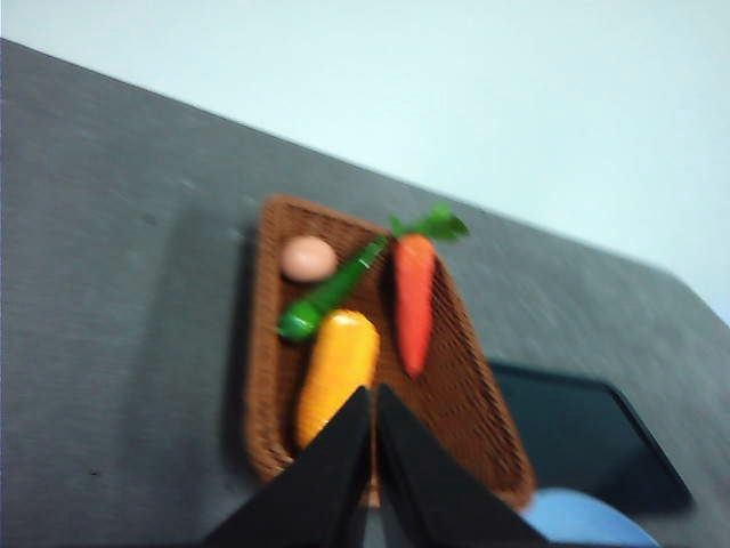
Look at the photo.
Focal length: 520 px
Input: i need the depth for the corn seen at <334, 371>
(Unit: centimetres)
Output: It's 35.6 centimetres away.
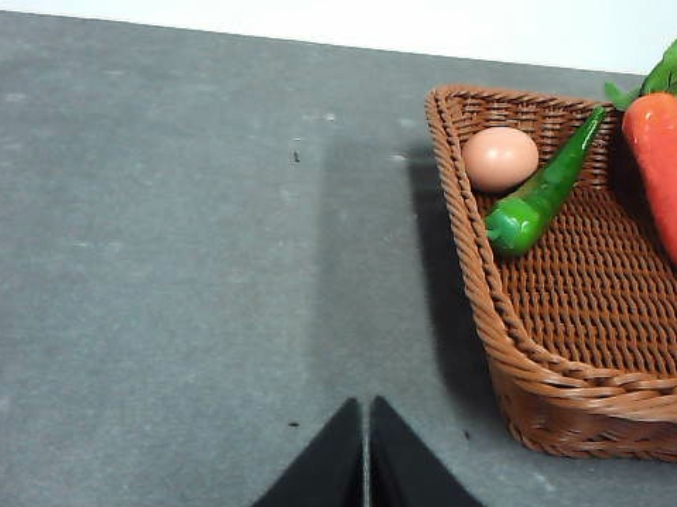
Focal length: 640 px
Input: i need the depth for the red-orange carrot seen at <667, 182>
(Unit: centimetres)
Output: It's 39.5 centimetres away.
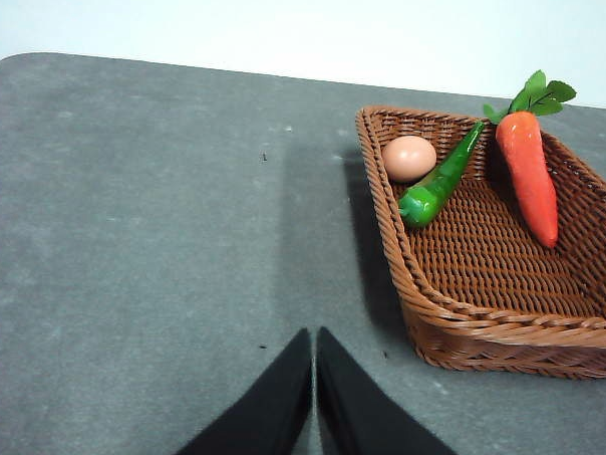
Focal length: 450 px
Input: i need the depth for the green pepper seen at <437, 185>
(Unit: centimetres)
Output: It's 37.8 centimetres away.
